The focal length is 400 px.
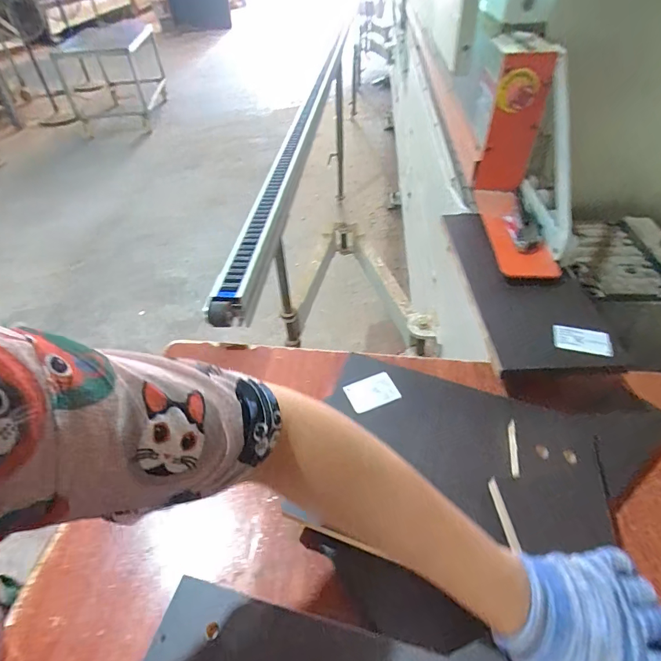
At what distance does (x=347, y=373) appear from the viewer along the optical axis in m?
0.493

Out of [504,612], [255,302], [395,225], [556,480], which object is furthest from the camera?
[395,225]

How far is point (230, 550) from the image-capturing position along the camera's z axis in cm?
41.8

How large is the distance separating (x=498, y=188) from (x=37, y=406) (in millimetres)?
798

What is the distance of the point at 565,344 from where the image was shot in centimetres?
49.0

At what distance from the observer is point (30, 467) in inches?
6.03

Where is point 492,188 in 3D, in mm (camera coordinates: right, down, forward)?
(305, -267, 762)

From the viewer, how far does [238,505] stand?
0.441 metres

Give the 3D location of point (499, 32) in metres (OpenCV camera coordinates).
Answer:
(0.313, -0.551, 0.749)

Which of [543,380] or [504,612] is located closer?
[504,612]

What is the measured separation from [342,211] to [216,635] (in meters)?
2.539

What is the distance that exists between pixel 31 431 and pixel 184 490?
0.092 metres

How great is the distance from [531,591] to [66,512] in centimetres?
30.0

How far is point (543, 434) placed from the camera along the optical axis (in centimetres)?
43.4

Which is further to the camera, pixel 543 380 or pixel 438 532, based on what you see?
pixel 543 380

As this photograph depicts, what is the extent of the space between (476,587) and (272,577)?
0.206 m

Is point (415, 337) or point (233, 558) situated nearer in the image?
point (233, 558)

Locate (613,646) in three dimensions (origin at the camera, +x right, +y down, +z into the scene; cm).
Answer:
(19.4, 21.6, 27.7)

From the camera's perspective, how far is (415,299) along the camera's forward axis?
139.8 cm

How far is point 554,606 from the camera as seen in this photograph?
0.285 m

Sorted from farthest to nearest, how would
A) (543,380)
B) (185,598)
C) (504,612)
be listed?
(543,380)
(185,598)
(504,612)

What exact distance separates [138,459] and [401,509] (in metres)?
0.185

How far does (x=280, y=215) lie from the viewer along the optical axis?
81.6 centimetres
